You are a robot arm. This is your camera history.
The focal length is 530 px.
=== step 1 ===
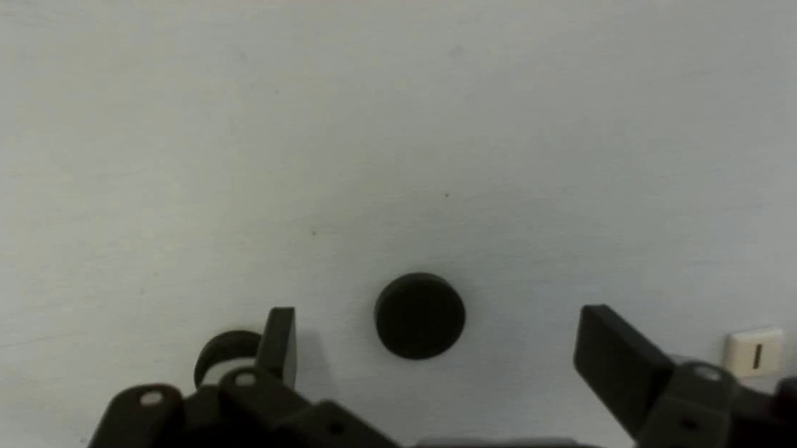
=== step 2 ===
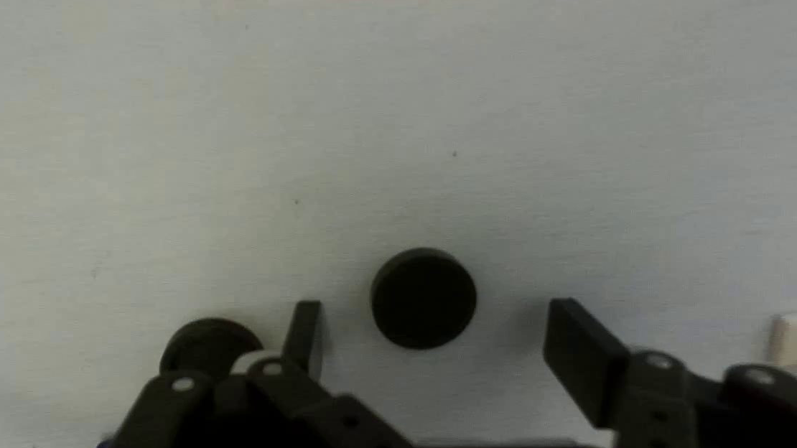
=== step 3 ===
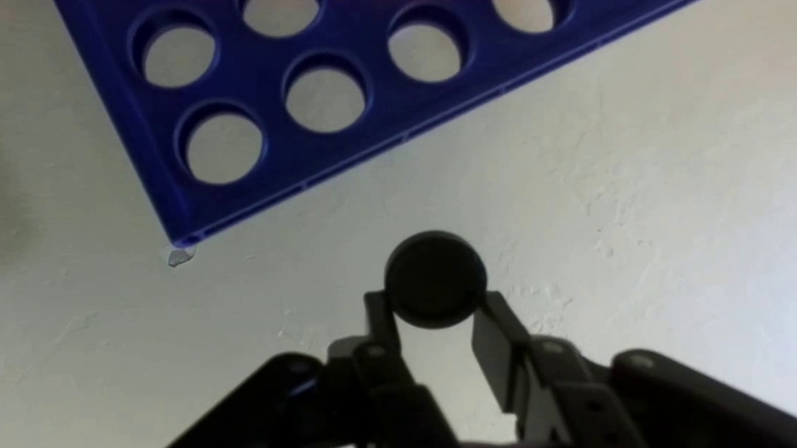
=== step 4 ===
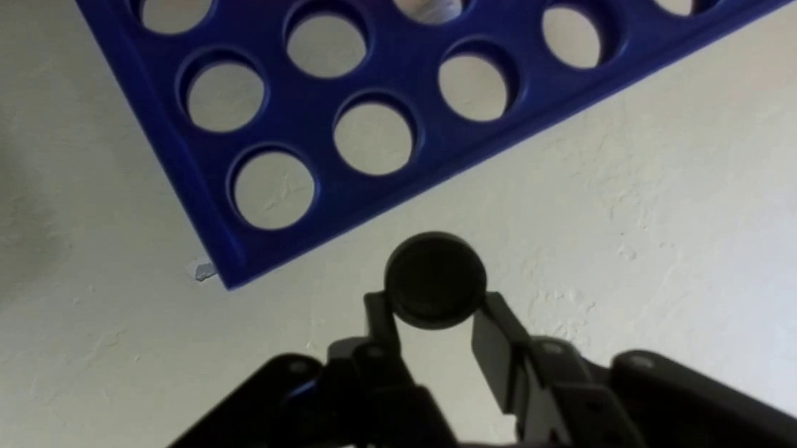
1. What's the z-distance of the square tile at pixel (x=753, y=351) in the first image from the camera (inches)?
The camera is 7.8 in from the square tile at pixel (x=753, y=351) in the first image.
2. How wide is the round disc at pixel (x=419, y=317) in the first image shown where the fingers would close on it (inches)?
About 1.2 in.
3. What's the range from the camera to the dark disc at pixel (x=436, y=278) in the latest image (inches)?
It's 6.7 in away.
